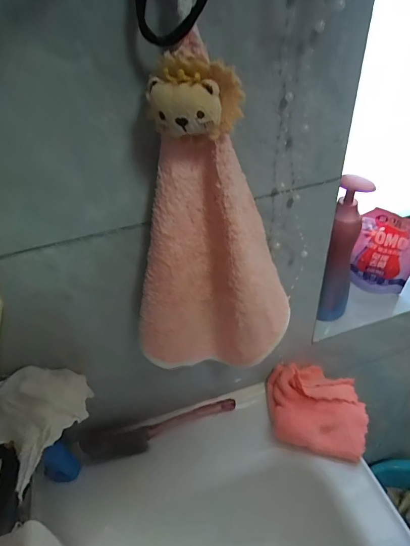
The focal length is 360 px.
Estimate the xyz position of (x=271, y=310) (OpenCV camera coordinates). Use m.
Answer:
(0.074, 0.041, 0.407)

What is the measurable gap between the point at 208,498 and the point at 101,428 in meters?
0.187

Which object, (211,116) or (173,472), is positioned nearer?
(211,116)

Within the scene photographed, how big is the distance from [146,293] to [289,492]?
373 mm

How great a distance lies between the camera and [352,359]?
672mm

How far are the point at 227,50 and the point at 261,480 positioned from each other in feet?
1.767

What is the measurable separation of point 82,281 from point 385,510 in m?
0.483

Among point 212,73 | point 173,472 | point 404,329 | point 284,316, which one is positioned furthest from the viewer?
point 404,329

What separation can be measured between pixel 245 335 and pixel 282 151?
20.2 cm

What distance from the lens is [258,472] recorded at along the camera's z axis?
0.533 m

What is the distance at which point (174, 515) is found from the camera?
1.717 feet

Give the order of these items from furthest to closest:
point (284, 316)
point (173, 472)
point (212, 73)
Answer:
1. point (173, 472)
2. point (284, 316)
3. point (212, 73)

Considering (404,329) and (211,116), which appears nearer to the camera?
(211,116)

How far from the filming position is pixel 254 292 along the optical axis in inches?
15.00

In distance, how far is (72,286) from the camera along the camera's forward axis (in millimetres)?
370

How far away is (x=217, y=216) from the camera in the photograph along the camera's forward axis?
33.1 cm

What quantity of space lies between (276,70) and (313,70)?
3.1 centimetres

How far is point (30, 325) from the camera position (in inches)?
14.94

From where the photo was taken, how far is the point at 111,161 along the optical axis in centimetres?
30.5

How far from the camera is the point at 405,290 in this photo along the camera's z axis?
25.42 inches

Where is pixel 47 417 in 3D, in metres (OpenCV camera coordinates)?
(-0.161, 0.147, 0.371)

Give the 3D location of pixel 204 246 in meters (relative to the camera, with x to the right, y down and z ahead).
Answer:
(-0.001, -0.026, 0.364)

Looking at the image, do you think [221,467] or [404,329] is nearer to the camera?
[221,467]
